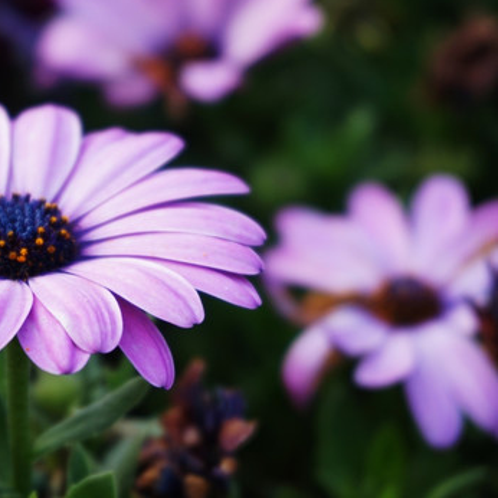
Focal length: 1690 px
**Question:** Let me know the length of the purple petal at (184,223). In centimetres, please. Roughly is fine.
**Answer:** 2 centimetres.

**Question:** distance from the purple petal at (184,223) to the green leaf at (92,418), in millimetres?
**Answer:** 27 millimetres.

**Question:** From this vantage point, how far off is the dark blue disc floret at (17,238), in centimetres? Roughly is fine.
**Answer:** 21 centimetres.

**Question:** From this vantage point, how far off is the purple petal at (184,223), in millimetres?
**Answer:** 208 millimetres.

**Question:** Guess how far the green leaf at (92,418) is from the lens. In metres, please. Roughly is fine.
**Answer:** 0.21 metres.

